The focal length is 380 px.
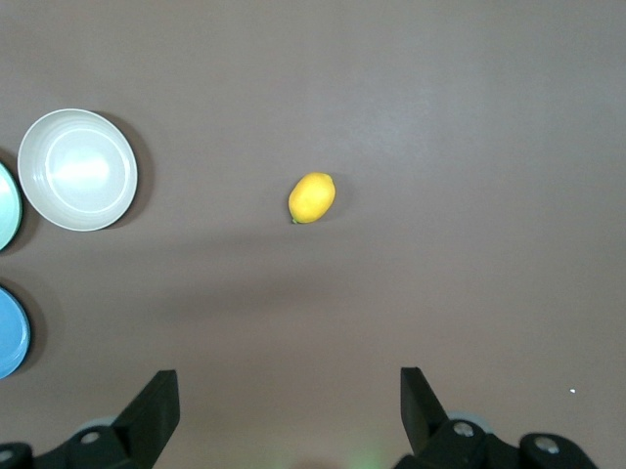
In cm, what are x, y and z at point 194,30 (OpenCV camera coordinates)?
(-19.3, -32.8, 59.9)

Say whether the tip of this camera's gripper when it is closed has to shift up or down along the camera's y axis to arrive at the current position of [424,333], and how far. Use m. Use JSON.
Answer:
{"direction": "down", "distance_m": 0.113}

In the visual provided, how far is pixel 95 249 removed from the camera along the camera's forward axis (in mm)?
664

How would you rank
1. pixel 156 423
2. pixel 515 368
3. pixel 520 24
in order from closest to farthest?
pixel 156 423 < pixel 520 24 < pixel 515 368

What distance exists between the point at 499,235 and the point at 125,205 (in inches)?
24.78

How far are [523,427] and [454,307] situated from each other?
0.892 feet

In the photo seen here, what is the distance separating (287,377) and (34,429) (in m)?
0.507

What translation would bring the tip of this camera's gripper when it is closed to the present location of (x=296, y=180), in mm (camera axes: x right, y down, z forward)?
(-20, -153, 468)

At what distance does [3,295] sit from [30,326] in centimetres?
7.3

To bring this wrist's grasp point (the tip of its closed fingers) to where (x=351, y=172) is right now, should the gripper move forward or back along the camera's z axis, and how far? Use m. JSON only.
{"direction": "forward", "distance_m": 0.463}

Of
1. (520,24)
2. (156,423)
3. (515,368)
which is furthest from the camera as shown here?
(515,368)

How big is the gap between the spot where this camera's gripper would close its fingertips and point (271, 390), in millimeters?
583

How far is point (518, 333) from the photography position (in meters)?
0.662

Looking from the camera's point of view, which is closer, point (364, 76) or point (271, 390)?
point (364, 76)

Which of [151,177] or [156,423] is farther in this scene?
[151,177]

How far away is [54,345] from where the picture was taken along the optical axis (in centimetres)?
69.8

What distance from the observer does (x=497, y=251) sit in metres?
0.640

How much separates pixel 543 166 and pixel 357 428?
56.5 centimetres

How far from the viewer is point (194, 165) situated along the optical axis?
634 millimetres

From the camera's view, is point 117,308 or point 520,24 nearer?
point 520,24

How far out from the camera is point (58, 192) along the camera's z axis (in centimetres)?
64.0

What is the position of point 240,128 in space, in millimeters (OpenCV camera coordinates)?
(-124, -177, 622)

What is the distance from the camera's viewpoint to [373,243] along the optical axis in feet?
2.117

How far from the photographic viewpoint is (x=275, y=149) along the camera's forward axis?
62.6 centimetres

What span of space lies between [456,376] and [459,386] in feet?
0.067

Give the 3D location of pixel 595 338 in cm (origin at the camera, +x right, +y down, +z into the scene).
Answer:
(49.2, 18.0, 65.9)

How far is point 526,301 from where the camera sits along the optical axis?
2.139ft
